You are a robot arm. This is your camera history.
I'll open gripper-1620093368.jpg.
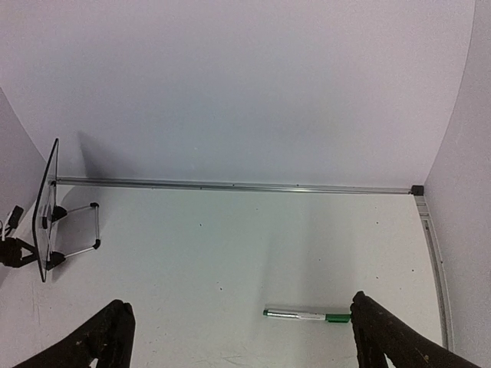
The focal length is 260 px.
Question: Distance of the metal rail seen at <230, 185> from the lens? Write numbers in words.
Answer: Six hundred thirty-four millimetres

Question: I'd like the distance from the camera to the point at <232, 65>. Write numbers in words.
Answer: Four hundred thirty-four millimetres

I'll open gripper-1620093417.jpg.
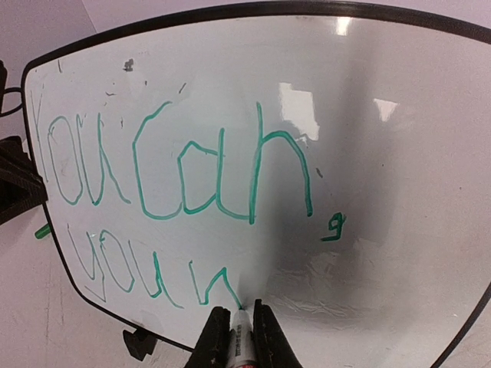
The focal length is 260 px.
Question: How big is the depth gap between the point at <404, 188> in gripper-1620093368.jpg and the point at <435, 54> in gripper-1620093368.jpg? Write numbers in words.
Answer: Two hundred seventeen millimetres

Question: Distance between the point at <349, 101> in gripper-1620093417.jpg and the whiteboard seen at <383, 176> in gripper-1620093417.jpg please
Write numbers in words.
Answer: Twenty-nine millimetres

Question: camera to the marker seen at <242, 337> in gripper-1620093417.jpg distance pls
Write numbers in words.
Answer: Seventy-two millimetres

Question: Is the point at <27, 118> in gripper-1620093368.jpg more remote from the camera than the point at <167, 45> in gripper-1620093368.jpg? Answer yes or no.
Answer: Yes

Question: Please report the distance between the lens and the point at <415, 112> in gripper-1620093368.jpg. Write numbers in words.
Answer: Four hundred nine millimetres

